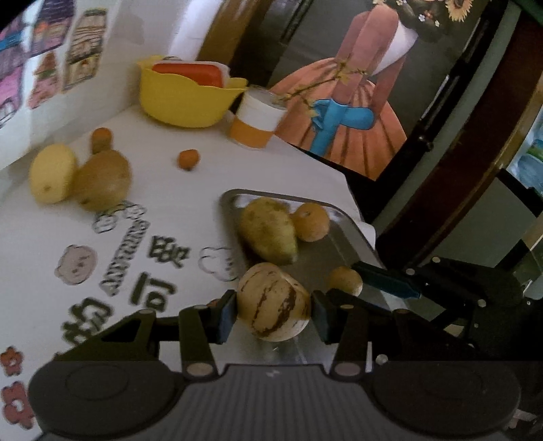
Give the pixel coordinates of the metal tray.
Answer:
(343,251)

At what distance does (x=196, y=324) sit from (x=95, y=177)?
17.2 centimetres

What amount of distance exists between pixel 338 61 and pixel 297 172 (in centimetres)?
50.1

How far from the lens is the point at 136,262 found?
7.38 inches

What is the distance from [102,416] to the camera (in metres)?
0.034

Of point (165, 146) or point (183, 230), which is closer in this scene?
point (183, 230)

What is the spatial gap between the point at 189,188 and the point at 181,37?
0.411 meters

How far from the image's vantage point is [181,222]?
0.799ft

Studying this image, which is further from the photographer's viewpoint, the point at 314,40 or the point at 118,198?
the point at 314,40

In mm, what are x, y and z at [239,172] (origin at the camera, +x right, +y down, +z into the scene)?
(-52, -95, 365)

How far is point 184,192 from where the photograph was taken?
10.96 inches

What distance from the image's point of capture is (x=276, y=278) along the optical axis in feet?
0.443

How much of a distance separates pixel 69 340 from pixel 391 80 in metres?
1.013

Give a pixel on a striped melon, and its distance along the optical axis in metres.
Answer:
(273, 301), 0.126 metres

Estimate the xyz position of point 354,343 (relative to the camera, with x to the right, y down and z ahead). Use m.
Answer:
(0.026, 0.035, 0.073)

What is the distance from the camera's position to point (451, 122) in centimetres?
79.3

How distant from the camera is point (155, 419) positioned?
0.038 m

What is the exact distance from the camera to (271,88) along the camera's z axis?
695mm

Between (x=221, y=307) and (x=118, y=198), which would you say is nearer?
(x=221, y=307)
